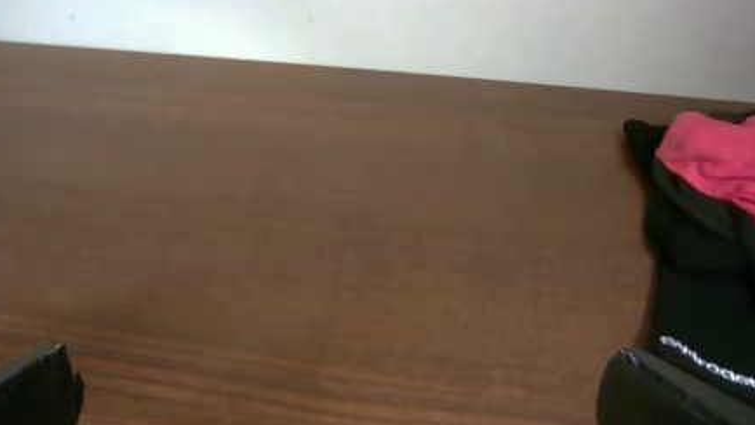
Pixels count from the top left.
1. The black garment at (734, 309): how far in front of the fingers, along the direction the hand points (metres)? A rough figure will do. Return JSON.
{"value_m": 0.20}
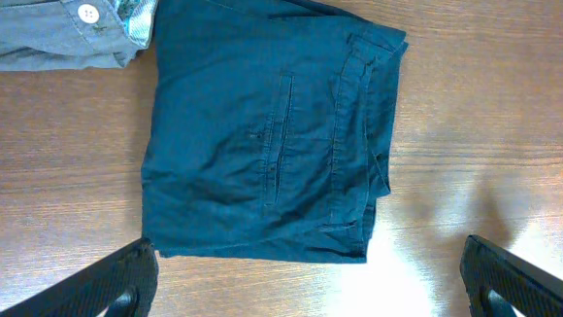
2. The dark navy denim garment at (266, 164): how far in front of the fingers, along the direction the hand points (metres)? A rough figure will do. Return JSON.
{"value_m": 0.21}
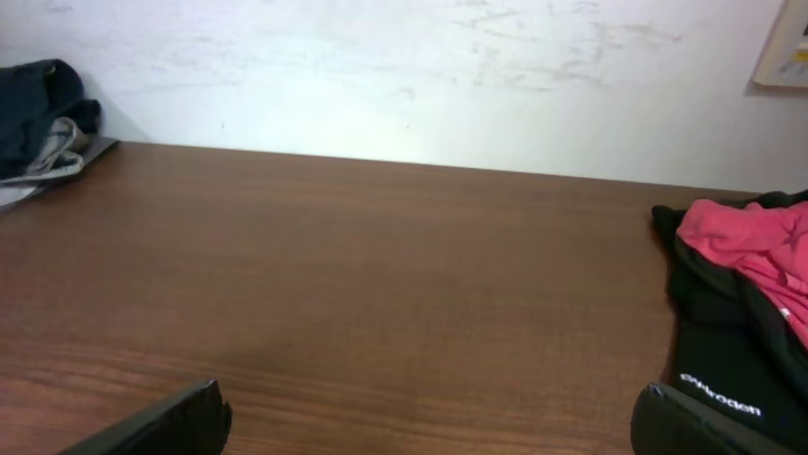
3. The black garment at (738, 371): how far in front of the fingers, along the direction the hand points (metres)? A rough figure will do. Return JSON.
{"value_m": 0.18}
